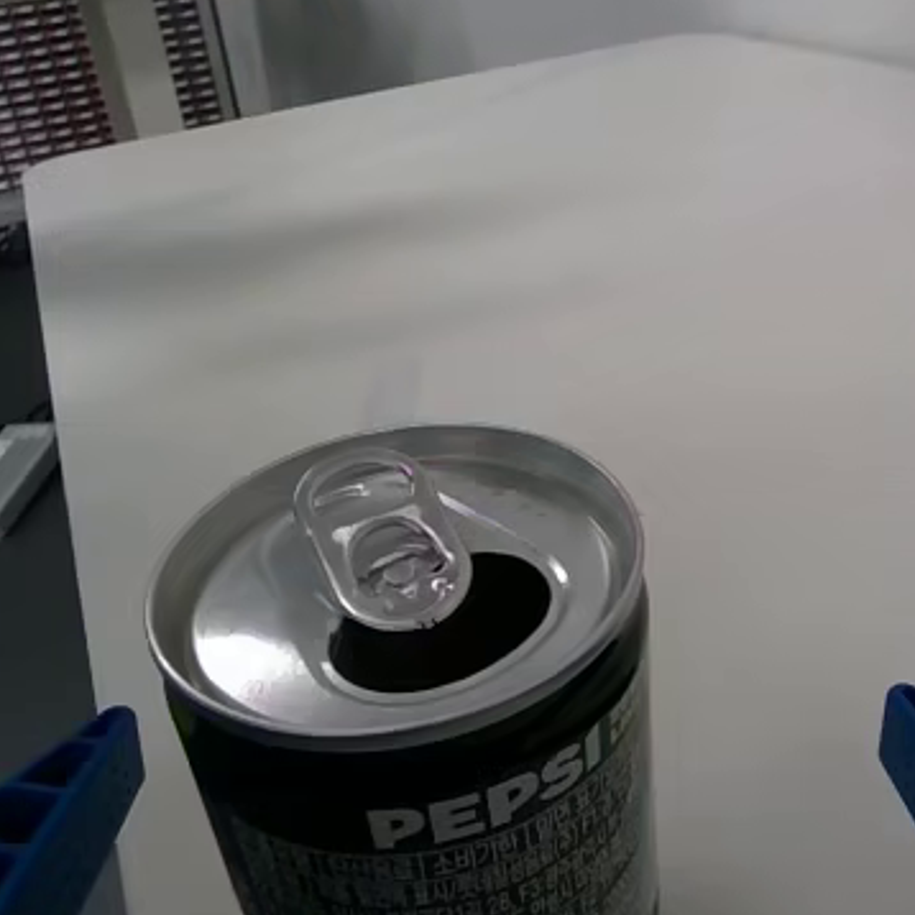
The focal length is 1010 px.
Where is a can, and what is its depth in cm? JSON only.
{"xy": [415, 732], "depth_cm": 8.6}
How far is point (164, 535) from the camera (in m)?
0.298
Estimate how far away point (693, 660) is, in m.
0.232
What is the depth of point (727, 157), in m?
0.573
